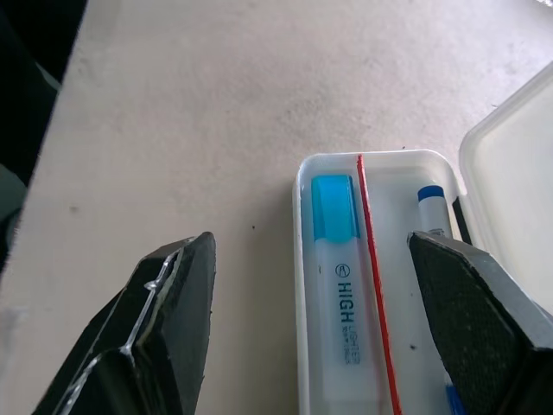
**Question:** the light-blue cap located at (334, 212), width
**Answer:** roughly 0.8 inches

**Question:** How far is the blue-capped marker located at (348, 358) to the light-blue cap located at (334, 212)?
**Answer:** roughly 2.7 inches

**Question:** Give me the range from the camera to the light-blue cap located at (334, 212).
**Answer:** roughly 6.7 inches

